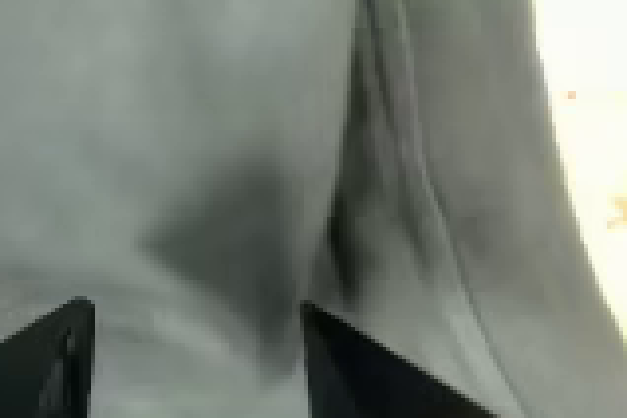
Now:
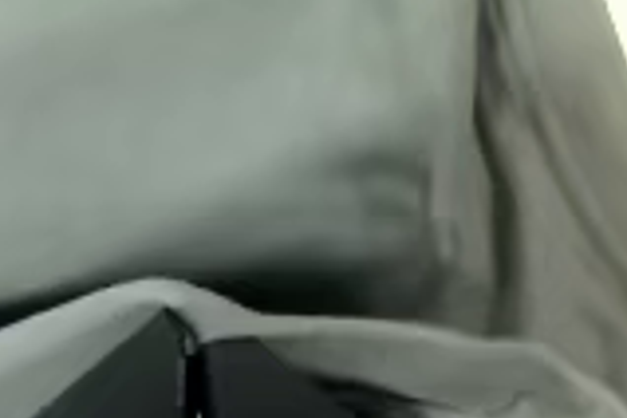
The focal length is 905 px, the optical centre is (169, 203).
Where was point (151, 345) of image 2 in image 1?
on the gripper
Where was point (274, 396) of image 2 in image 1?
on the gripper
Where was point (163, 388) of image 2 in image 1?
on the gripper
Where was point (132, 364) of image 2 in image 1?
on the gripper
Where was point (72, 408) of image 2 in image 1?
on the gripper
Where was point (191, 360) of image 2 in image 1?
on the gripper
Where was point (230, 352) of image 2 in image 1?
on the gripper
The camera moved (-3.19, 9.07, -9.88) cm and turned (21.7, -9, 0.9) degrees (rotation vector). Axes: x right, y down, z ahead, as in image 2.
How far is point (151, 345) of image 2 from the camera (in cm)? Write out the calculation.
In image 1: it moves with the camera, so can't triangulate
Estimated depth ≈ 14.1 cm
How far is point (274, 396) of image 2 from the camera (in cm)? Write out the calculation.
In image 1: it moves with the camera, so can't triangulate
Estimated depth ≈ 12.2 cm
